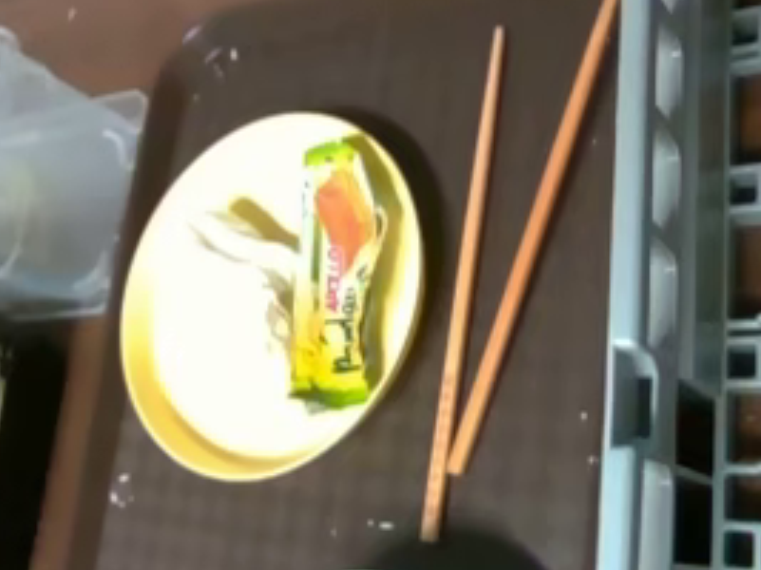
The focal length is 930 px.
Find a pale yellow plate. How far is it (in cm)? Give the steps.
Pixel: (223, 417)
Edges: (206, 475), (339, 120)
Size in pixels = sqrt((339 - 206)^2 + (475 - 120)^2) = 379 px
Physical size ≈ 18.5 cm
Distance = focal length * physical size / size in pixels = 930 * 18.5 / 379 = 45.4 cm
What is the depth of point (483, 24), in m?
0.437
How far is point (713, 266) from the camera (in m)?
0.334
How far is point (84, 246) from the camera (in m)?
0.526
